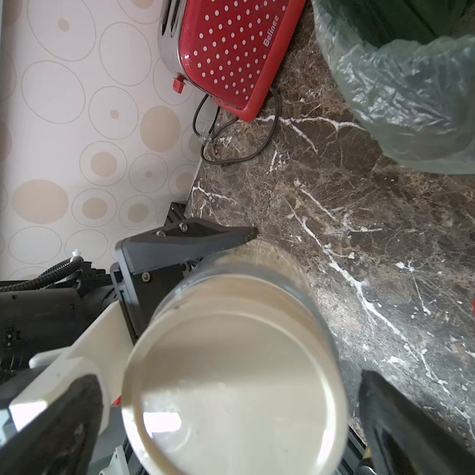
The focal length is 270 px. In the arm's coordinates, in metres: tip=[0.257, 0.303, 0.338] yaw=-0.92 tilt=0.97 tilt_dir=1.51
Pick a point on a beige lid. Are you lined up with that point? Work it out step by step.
Beige lid: pixel (234, 398)
Spot straight below the gripper: (231, 387)
Offset right in the image ~ 0.004 m
Offset up in the image ~ -0.002 m
Image right, in the arm's axes = (cos(yaw), sin(yaw)) = (cos(-0.92), sin(-0.92)) = (0.606, -0.796)
Image up, in the arm's axes = (-sin(yaw), cos(yaw)) = (0.796, 0.606)
Move = offset right * image right + offset up * image up = 0.004 * (0.606, -0.796) + (-0.002) * (0.796, 0.606) = (0.001, -0.004) m
Goal = tip + move = (0.257, 0.303) + (0.001, -0.004) = (0.258, 0.299) m
Distance to move = sqrt(0.001**2 + (-0.004)**2) = 0.004 m
Lined up (within 0.02 m)? 0.004 < 0.02, so yes
